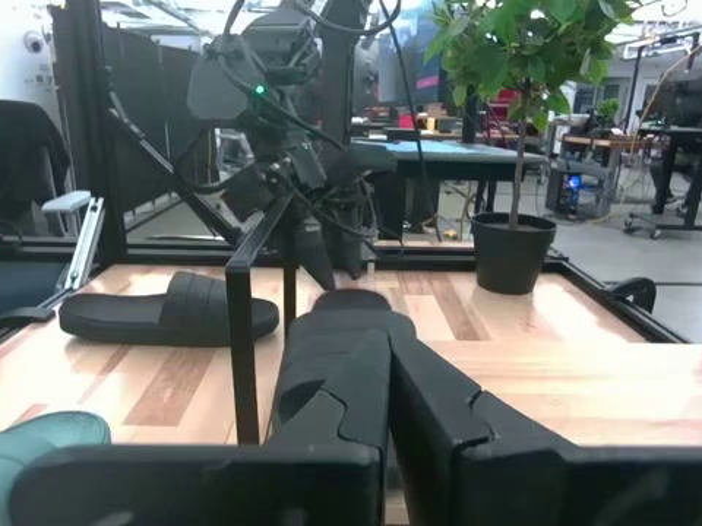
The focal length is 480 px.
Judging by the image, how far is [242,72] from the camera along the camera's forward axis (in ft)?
1.30

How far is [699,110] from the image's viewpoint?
3478 mm

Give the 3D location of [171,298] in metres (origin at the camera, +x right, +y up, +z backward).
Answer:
(-0.191, -0.038, -0.502)

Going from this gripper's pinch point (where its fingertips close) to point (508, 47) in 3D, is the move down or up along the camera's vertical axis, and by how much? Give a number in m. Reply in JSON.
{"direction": "up", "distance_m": 0.263}

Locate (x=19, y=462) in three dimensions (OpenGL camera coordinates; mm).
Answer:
(-187, -112, -260)

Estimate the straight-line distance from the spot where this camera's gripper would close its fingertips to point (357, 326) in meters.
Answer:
0.22

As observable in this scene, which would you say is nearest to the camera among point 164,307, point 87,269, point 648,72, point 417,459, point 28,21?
point 417,459

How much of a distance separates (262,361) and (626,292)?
48.3cm

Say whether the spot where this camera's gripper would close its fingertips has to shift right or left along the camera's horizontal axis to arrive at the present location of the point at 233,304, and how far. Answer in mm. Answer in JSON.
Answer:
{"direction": "left", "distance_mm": 61}

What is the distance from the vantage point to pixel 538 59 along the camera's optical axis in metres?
0.53

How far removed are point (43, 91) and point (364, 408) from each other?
4.44 metres

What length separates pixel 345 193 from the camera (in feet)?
1.47

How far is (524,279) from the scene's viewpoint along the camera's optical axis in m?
0.67

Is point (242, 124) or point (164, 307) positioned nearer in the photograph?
point (242, 124)

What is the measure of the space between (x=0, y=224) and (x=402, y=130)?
979mm

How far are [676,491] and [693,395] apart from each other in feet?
1.36

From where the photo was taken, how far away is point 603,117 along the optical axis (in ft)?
12.54

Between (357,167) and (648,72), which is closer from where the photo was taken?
(357,167)

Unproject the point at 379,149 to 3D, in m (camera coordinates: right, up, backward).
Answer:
(0.025, 0.102, -0.429)

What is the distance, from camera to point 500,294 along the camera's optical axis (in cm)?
67.5

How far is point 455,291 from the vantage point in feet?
2.23

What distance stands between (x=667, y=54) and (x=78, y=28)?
4630 millimetres

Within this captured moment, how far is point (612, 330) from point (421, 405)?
0.58 m

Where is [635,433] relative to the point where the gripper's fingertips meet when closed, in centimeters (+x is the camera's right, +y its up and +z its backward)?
(18.3, -9.5, -21.1)

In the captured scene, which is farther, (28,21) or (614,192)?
(614,192)

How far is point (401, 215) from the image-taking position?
1107mm

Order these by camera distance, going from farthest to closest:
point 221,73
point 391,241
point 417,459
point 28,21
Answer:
point 28,21
point 391,241
point 221,73
point 417,459
